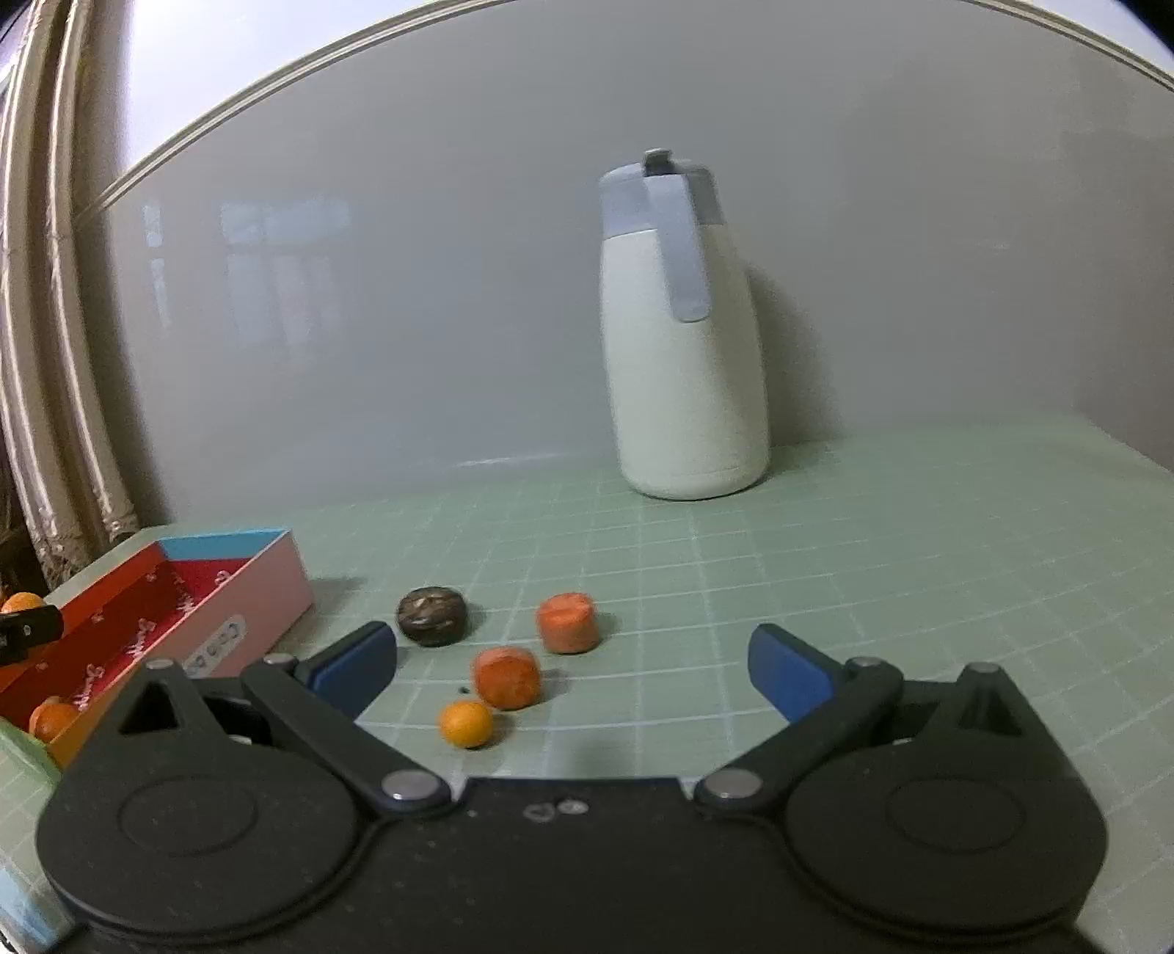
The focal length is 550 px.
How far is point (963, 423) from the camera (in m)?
0.481
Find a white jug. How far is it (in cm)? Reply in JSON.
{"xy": [687, 389], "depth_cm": 39.1}
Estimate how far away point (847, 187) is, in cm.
42.4
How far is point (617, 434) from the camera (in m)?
0.456
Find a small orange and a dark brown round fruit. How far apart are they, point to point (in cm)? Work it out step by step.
Small orange: pixel (467, 723), depth: about 21.0 cm
Dark brown round fruit: pixel (434, 614), depth: about 29.1 cm
Offset across the image: about 4.4 cm
Depth offset = 29.1 - 21.0 = 8.1 cm
Distance = sqrt(offset across the image^2 + depth offset^2) = sqrt(4.4^2 + 8.1^2) = 9.2 cm
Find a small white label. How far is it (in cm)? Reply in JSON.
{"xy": [210, 654], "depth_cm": 25.2}
